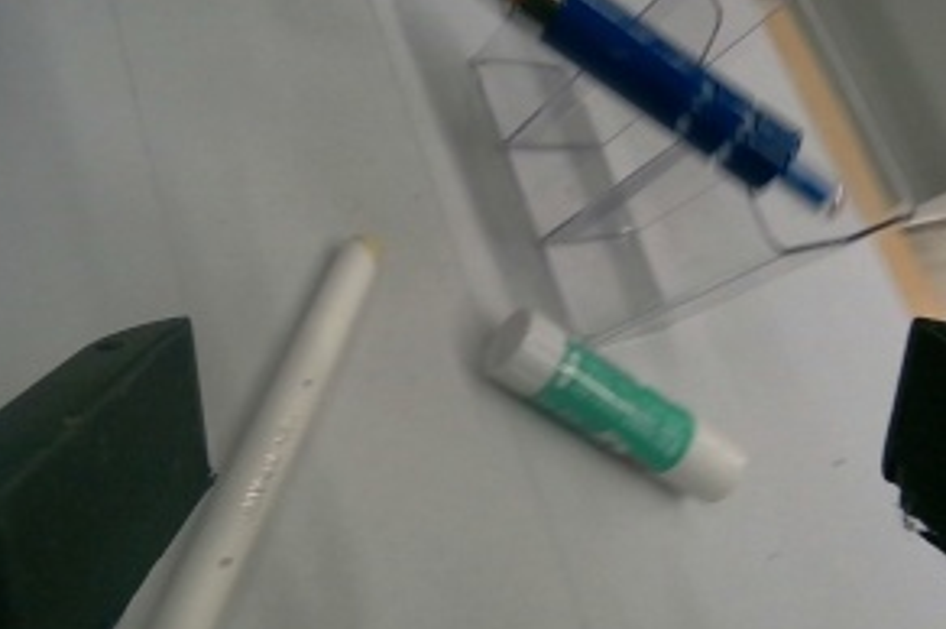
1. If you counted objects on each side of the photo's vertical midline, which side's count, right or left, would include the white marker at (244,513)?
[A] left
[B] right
[A]
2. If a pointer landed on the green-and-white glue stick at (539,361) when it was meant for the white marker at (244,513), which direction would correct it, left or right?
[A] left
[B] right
[A]
